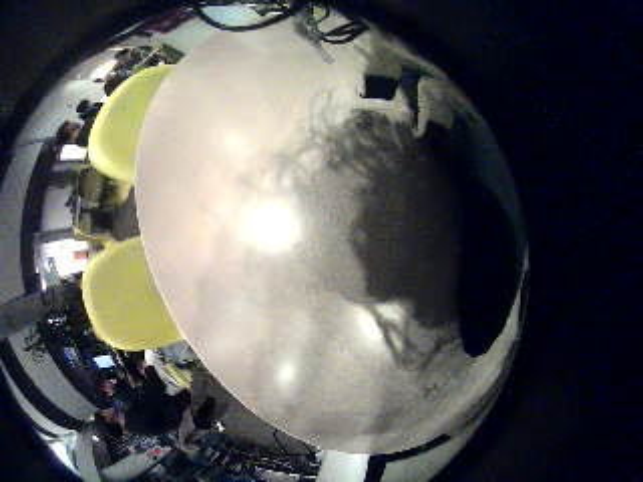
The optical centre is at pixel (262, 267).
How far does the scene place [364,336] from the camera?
6.2cm

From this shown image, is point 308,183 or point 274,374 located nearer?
point 308,183

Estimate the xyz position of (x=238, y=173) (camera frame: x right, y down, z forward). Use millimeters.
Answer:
(-13, -52, 74)

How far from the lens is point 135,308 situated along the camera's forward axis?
1.572 ft

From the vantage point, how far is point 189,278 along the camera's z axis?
0.105 metres

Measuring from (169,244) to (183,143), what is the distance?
0.082 metres

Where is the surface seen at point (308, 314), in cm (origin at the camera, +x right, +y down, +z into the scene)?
(2.3, 2.4, 7.2)

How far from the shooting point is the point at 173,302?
0.396 feet

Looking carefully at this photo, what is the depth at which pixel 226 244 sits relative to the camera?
0.280ft

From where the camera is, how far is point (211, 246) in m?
0.090

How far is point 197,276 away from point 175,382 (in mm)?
1291

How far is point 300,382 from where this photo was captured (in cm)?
8.2

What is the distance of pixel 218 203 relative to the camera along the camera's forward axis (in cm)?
8.3

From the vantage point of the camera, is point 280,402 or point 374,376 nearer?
point 374,376

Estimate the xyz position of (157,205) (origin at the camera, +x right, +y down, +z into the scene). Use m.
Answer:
(-0.092, -0.054, 0.110)

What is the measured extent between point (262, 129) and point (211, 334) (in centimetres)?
14.0

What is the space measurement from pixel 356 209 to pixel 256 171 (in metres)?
0.052

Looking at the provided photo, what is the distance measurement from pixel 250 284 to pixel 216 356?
0.077m

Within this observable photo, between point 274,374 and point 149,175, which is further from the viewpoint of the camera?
point 149,175

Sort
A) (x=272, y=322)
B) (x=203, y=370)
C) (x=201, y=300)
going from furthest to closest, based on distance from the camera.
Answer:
(x=203, y=370) → (x=201, y=300) → (x=272, y=322)

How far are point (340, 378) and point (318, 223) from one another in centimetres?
8.9

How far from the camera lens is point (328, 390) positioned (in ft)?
0.245

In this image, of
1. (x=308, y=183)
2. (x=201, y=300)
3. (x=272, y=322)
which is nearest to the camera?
(x=308, y=183)
